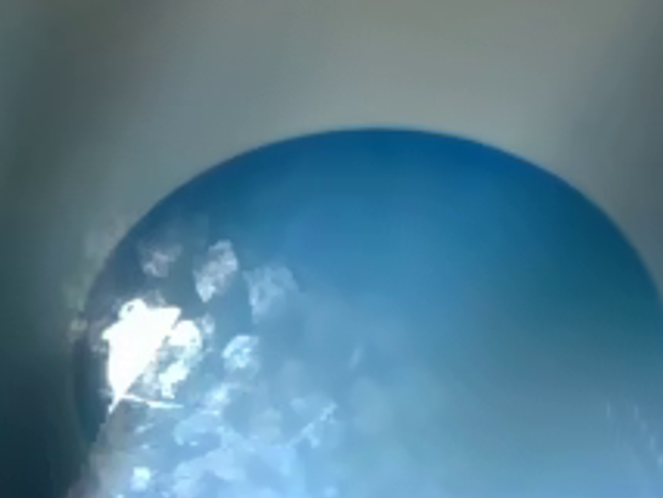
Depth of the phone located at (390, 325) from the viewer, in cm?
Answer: 7.5 centimeters
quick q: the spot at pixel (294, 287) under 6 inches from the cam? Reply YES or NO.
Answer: YES
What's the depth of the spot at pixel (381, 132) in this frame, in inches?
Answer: 2.7 inches
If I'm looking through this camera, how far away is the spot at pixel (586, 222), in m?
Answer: 0.071 meters
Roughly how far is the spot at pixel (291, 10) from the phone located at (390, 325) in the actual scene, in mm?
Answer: 24 millimeters
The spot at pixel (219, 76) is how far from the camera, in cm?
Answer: 6.7 centimeters
